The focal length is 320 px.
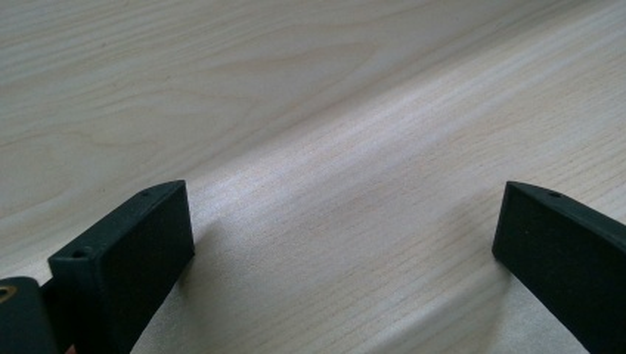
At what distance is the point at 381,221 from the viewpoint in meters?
0.140

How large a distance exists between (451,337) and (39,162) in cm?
19.9

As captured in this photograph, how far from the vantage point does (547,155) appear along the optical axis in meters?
0.153

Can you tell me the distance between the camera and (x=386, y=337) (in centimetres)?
12.0

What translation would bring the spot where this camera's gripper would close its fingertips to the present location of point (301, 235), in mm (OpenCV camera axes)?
(-14, 17, 23)

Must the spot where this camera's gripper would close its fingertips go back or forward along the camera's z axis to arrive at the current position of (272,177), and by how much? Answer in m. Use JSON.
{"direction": "forward", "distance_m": 0.034}

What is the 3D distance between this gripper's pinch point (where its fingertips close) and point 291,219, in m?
0.035

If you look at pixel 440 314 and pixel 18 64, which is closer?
pixel 440 314

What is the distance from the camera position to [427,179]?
14.9 centimetres

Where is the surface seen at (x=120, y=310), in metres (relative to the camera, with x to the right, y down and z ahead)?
(-0.042, 0.029, 0.069)

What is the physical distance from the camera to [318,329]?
0.122m

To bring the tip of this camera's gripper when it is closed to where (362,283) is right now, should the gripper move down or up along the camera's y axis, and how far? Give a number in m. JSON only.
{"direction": "down", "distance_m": 0.035}

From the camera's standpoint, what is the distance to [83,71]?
17.9cm

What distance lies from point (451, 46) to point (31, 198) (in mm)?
229

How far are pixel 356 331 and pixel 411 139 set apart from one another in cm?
9.1

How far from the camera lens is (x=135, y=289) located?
72mm

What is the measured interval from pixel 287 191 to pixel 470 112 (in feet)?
0.335

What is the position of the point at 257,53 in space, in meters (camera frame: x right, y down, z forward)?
(-0.032, -0.071, 0.183)

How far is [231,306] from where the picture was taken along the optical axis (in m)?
0.125

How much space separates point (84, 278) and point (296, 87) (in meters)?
0.134

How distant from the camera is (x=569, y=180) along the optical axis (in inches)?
5.81

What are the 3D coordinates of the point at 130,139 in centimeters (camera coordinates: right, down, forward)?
(-9.1, -1.9, 15.8)

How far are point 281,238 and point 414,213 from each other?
5.9cm

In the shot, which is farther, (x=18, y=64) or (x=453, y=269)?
(x=18, y=64)

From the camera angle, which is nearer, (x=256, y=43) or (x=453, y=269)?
(x=453, y=269)
